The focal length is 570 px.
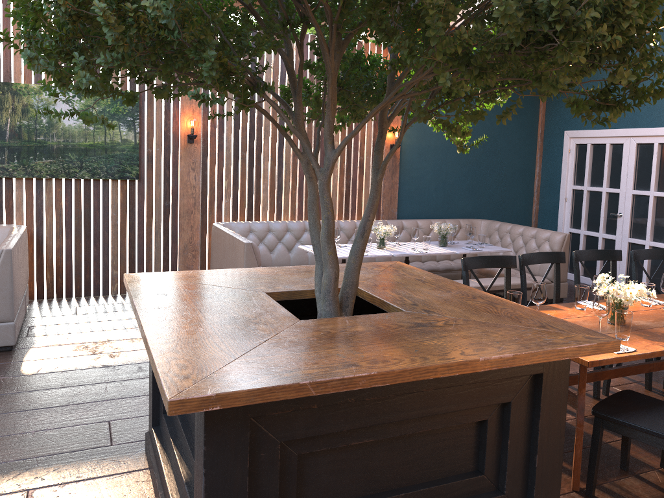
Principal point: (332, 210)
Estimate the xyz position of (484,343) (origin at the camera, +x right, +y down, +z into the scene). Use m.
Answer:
(0.59, 0.51, 2.20)

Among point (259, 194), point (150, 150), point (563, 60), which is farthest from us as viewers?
point (259, 194)

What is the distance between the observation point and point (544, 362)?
7.08 ft

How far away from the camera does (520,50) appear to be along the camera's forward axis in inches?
80.7

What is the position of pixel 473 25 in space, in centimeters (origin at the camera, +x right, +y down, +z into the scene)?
(44, -57, 177)

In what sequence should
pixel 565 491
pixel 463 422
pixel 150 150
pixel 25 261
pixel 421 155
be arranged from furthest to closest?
pixel 421 155
pixel 150 150
pixel 25 261
pixel 565 491
pixel 463 422

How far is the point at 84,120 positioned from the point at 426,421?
217cm

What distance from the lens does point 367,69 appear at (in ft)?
12.1

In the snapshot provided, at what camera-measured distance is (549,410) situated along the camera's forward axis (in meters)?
2.37

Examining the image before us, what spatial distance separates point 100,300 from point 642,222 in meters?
6.78

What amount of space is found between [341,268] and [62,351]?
270cm

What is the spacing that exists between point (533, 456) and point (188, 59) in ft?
7.34

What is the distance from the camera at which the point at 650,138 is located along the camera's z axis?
734 centimetres

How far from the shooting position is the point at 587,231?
825 cm

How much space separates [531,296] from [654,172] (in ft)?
16.0

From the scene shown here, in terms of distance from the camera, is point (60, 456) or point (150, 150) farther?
point (150, 150)

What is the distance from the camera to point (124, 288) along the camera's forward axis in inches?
264

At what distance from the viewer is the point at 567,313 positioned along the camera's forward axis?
3746 mm

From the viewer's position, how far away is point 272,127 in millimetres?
7223

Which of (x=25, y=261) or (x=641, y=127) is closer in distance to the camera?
(x=25, y=261)

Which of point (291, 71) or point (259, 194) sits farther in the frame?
point (259, 194)

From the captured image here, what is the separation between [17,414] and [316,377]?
2.76 m

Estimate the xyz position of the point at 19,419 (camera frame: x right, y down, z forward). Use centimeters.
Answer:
(-194, 130, 355)
